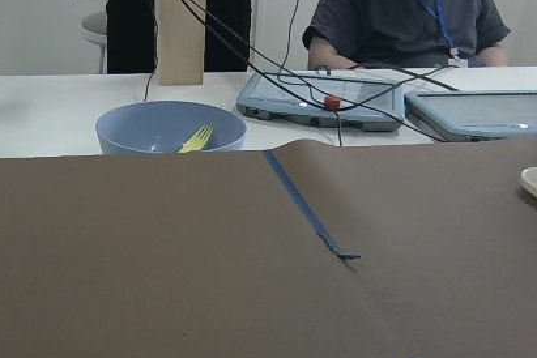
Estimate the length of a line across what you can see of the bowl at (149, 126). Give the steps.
True size ≈ 19.4 cm
Edge pixels: (96, 127), (244, 127)
Apparent size = 244 − 96 = 148 px
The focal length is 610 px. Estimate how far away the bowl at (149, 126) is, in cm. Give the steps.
Distance = focal length × true size / apparent size = 610 × 19.4 / 148 = 80.0 cm
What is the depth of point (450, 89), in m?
1.208
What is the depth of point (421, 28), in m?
1.631
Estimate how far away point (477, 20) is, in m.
1.709
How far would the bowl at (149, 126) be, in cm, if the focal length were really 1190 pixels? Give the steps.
Distance = focal length × true size / apparent size = 1190 × 19.4 / 148 = 156.0 cm
